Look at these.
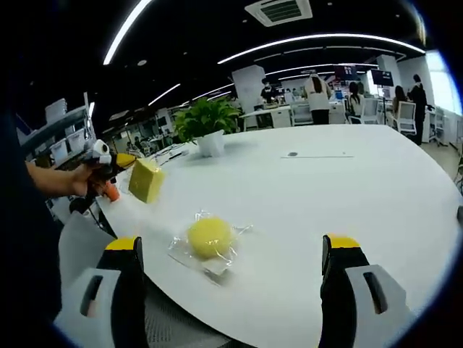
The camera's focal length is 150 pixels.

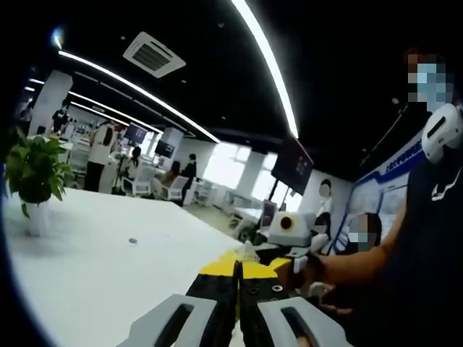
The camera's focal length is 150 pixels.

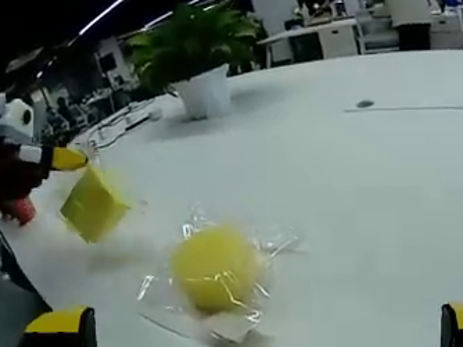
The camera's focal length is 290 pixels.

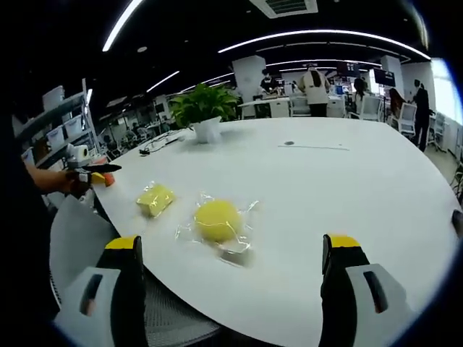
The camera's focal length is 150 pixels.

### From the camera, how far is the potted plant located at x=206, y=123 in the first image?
29.2 inches

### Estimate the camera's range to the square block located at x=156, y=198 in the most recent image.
13.7 inches

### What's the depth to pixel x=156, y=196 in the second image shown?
113.8 inches

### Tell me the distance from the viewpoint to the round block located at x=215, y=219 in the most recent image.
9.7 inches

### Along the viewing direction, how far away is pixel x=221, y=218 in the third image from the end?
157.5 inches

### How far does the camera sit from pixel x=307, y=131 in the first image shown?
33.0 inches

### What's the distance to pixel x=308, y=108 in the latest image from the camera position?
101.7 inches

